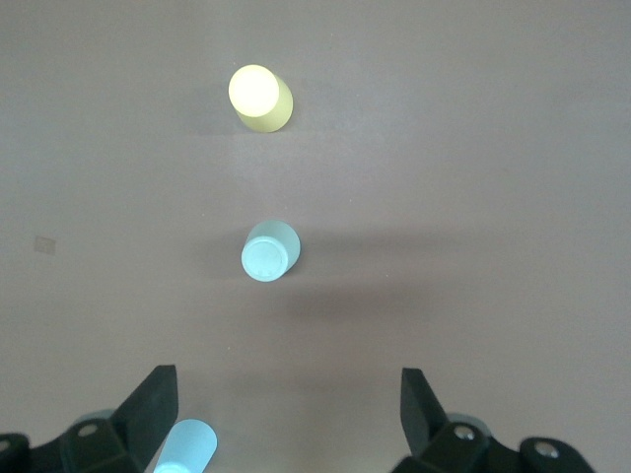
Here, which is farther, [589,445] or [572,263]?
[589,445]

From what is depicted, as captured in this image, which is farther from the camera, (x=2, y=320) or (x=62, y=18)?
(x=2, y=320)

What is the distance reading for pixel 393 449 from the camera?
58.6cm

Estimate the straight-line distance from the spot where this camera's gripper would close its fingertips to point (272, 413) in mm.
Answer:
469

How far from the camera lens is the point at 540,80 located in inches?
19.38

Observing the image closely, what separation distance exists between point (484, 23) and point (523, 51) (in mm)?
62

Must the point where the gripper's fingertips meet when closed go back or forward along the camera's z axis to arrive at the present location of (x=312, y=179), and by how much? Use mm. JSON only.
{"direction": "forward", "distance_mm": 358}

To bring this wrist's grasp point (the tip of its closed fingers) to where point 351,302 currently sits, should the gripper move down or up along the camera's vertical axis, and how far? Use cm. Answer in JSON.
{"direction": "down", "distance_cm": 3.2}

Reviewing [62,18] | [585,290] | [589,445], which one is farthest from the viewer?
[589,445]

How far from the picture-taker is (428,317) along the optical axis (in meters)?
0.55

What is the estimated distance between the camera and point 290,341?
1.838 feet

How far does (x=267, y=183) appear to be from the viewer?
523 millimetres

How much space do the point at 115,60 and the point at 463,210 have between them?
508 mm

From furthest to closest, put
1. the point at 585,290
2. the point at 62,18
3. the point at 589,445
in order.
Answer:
the point at 589,445, the point at 585,290, the point at 62,18

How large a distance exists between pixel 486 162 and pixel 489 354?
27.8cm

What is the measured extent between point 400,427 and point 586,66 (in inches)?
22.19

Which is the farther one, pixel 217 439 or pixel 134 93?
pixel 217 439

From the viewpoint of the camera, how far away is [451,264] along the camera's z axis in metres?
0.54

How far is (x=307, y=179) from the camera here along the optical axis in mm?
521

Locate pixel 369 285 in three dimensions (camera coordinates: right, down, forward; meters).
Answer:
(0.073, 0.067, 0.543)

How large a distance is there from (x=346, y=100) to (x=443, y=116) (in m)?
0.13

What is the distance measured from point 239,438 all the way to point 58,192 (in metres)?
0.45

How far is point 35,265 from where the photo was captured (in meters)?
0.55

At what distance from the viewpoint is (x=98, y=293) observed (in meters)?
0.55

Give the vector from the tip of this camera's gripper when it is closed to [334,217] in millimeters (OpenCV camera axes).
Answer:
(34, -88, 365)

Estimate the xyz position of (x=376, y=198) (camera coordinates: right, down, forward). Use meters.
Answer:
(0.079, -0.054, 0.523)

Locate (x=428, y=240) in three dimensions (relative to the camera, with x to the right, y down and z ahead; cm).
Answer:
(15.3, 0.4, 53.1)
